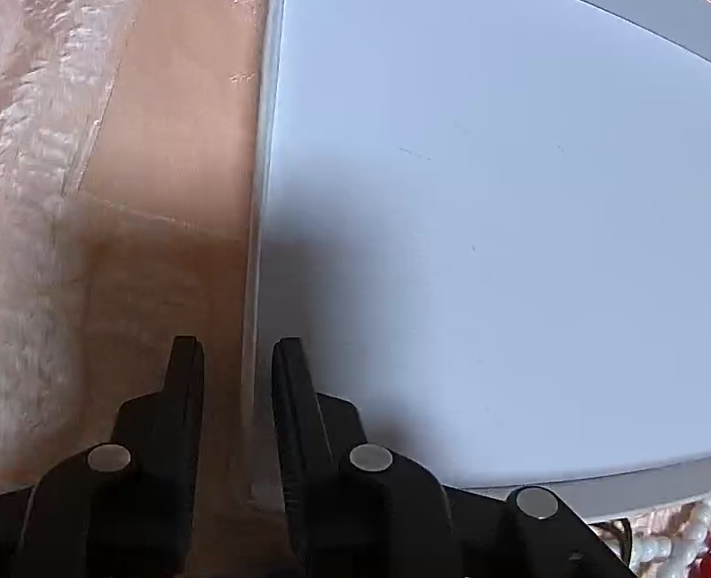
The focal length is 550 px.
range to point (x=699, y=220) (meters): 0.198
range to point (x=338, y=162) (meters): 0.152
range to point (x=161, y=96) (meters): 0.135
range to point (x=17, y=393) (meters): 0.108
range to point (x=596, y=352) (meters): 0.164
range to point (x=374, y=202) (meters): 0.152
